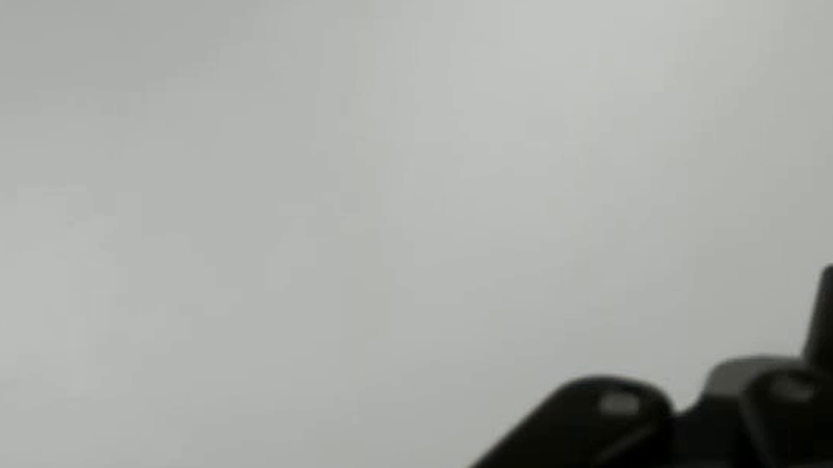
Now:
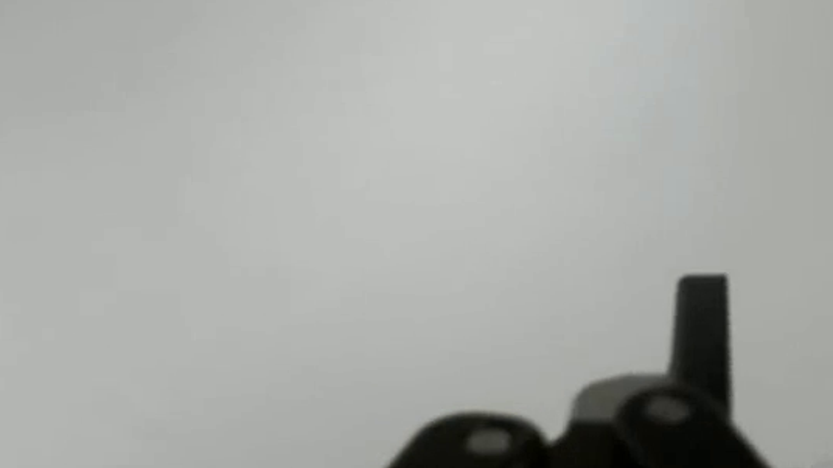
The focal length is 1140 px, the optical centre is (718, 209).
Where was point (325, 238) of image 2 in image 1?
[283, 365]
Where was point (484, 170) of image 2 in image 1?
[442, 291]
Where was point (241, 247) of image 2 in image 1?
[204, 378]
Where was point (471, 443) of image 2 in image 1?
on the gripper
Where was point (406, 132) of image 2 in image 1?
[370, 259]
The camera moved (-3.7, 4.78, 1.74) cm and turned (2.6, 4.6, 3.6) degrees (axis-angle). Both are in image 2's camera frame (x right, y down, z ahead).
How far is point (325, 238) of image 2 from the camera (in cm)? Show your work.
Same point in image 1: (283, 365)
Lens distortion: small
With the camera's turn undone = (283, 365) rotated by (-2.6, -4.6, -3.6) degrees = (184, 456)
Disparity in y = 456 - 238 = 218 px
Pixels from centre = 456 - 209 = 247 px
Depth = (focal length * move down - pixels from centre * move ahead) / disparity = (1140 * 4.78 - 247 * 1.74) / 218 = (5449.2 - 429.78) / 218 = 5019.42 / 218 = 23.0 cm
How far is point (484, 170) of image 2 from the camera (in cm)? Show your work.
Same point in image 1: (442, 291)
Lens distortion: small
With the camera's turn undone = (442, 291) rotated by (-2.6, -4.6, -3.6) degrees = (349, 366)
Disparity in y = 366 - 170 = 196 px
Pixels from centre = 366 - 209 = 157 px
Depth = (focal length * move down - pixels from centre * move ahead) / disparity = (1140 * 4.78 - 157 * 1.74) / 196 = (5449.2 - 273.18) / 196 = 5176.02 / 196 = 26.4 cm
